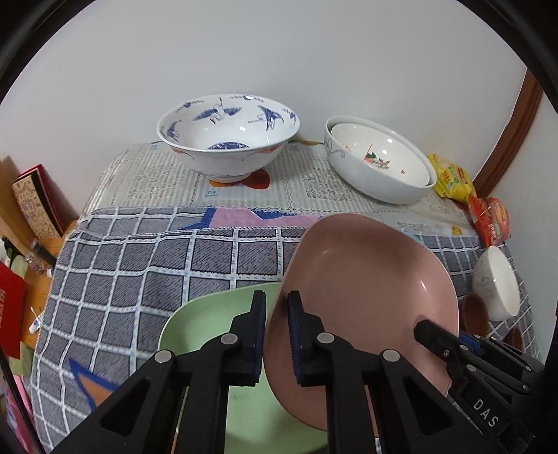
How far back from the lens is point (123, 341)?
approximately 133 mm
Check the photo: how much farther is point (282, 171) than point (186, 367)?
approximately 241 mm
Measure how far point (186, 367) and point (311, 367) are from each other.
approximately 46 mm
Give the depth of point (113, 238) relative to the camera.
approximately 198 mm
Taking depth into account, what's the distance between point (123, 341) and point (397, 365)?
approximately 191 mm
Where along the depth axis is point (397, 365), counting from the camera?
approximately 58 mm
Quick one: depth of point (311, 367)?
approximately 67 mm
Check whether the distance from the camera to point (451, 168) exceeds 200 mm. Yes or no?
yes
